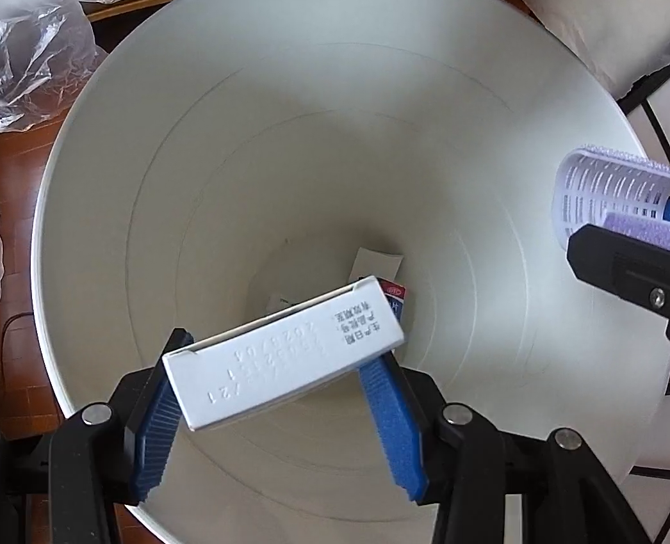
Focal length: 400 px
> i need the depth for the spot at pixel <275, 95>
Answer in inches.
7.6
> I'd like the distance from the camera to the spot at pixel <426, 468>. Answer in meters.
0.074
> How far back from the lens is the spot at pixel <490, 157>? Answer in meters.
0.237
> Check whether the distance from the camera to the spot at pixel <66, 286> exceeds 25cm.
No
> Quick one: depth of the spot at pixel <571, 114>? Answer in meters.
0.179
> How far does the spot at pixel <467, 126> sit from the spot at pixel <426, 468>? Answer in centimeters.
21.3
